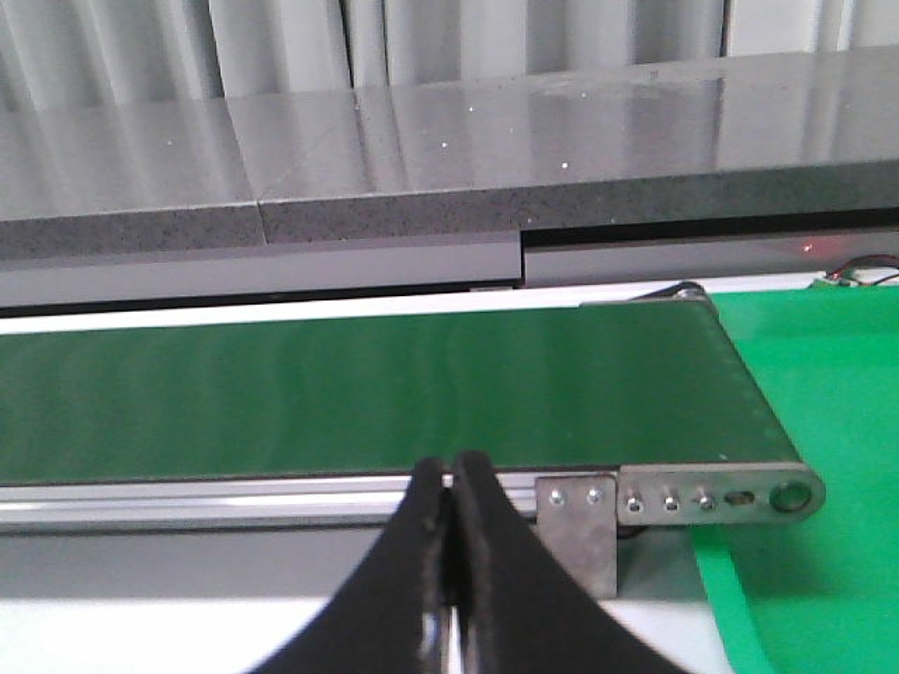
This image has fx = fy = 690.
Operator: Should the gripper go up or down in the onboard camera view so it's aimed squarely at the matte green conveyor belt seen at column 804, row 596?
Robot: down
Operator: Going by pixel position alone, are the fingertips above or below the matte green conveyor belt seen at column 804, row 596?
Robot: above
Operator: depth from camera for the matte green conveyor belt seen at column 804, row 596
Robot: 304mm
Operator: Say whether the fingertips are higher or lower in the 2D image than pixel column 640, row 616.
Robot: higher
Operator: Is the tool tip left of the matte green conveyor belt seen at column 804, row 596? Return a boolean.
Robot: true
